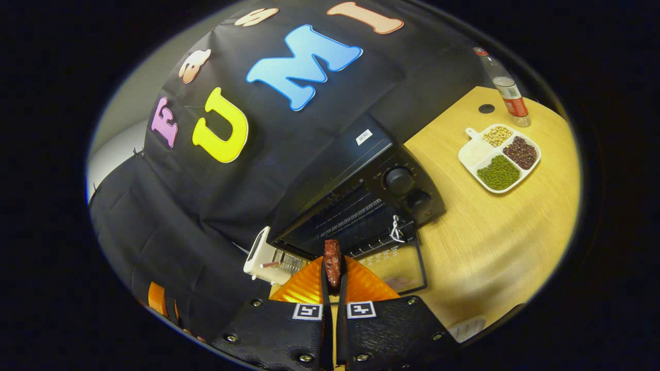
- Looking at this photo, what's the depth of pixel x=395, y=298 (cm)? Just the number.
= 6.2
- Looking at this photo, what's the depth of pixel x=238, y=162 (cm)? Just the number.
= 63.1
- Looking at this photo, what's the depth of pixel x=292, y=282 (cm)? Just the number.
= 9.1
- Looking at this photo, what's the depth of pixel x=312, y=189 (cm)? Just the number.
= 28.8
